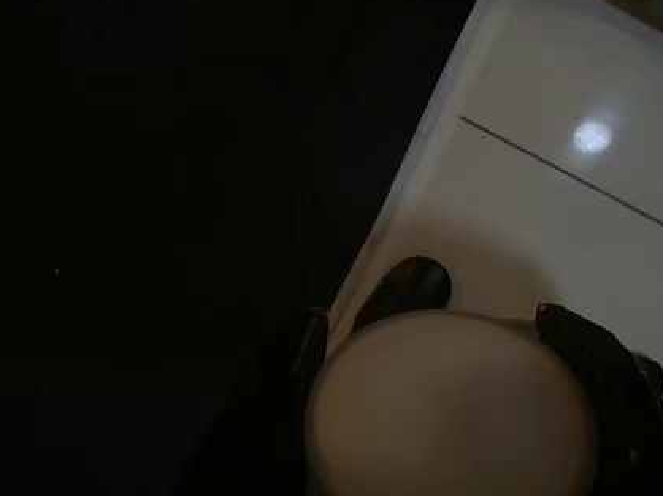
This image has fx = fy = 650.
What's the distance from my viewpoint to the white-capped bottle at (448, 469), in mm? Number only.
71
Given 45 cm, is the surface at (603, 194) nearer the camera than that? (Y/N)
N
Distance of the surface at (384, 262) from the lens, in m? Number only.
0.669
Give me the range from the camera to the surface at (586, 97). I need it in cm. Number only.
64.7
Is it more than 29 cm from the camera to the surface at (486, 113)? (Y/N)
Y
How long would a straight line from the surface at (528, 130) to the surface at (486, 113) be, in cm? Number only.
4.9
